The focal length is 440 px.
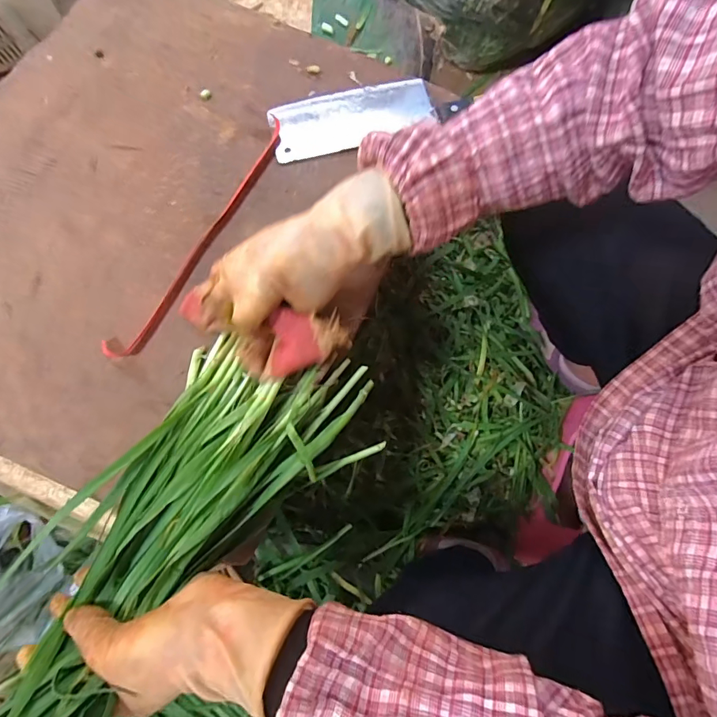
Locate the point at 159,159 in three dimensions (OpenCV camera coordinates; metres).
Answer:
(-0.200, -0.201, 0.443)

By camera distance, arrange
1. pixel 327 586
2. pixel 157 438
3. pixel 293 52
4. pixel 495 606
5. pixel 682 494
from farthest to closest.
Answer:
pixel 327 586 → pixel 293 52 → pixel 495 606 → pixel 157 438 → pixel 682 494

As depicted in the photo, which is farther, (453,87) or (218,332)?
(453,87)

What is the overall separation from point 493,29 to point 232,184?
70.8 cm

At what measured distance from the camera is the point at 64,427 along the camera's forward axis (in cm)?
38.9

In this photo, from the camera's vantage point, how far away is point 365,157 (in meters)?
0.353

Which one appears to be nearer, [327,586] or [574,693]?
[574,693]

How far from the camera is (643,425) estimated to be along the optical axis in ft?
1.155

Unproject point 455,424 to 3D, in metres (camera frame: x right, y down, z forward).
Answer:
(0.142, 0.096, 0.641)

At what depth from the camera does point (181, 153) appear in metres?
0.447

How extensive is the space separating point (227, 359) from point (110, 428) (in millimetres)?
121

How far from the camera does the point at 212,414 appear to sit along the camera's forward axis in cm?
36.3

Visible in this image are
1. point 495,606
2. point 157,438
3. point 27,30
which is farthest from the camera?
point 27,30

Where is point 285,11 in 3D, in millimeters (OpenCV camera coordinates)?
(-84, -398, 504)

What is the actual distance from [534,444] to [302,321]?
1.606ft

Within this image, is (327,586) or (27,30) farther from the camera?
(27,30)

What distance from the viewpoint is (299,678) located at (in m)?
0.235

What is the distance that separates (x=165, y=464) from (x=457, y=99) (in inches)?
18.22

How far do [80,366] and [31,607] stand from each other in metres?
0.499

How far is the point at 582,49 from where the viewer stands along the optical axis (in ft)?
0.911

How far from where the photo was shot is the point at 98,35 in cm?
46.9

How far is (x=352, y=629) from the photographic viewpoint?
0.854 feet

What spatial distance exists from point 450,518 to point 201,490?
0.462 m
